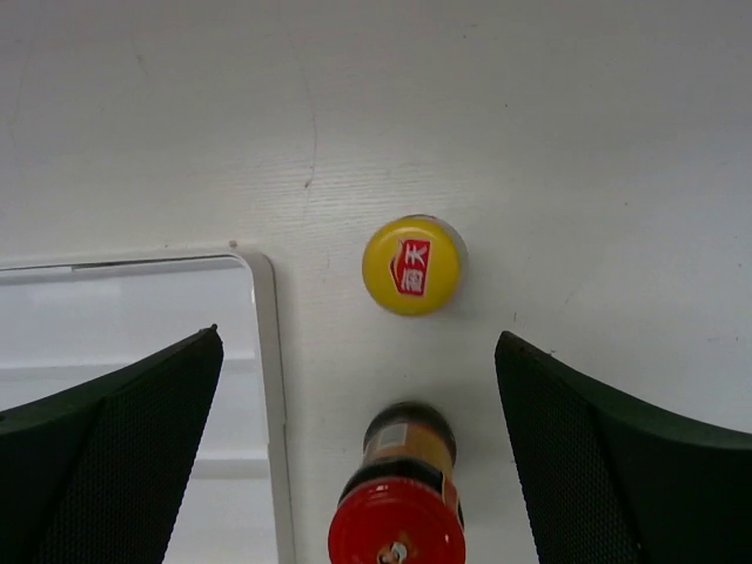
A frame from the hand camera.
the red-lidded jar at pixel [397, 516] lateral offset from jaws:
Right: 1.7 cm
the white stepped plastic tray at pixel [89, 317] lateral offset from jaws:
Left: 22.5 cm
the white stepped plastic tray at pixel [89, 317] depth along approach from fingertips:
13.1 cm
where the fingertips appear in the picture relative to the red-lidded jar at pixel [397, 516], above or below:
Above
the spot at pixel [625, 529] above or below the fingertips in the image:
Below
